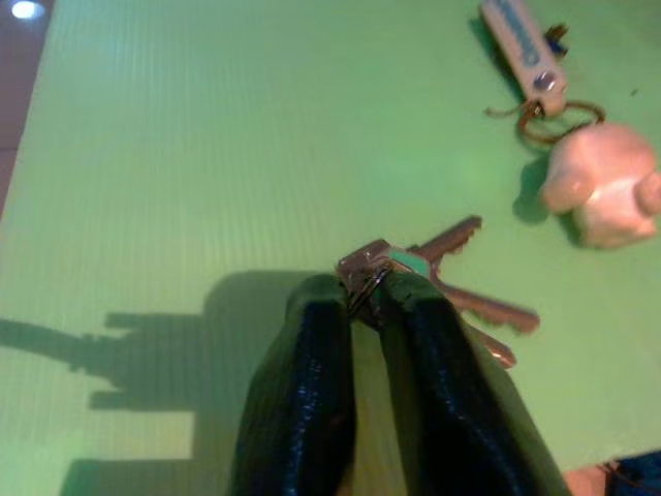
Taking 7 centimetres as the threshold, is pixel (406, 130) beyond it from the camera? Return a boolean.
True
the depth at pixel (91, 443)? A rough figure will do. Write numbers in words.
Nine centimetres.
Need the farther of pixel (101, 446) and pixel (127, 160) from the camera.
Pixel (127, 160).
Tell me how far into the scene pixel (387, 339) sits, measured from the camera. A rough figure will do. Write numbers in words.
Nine centimetres.
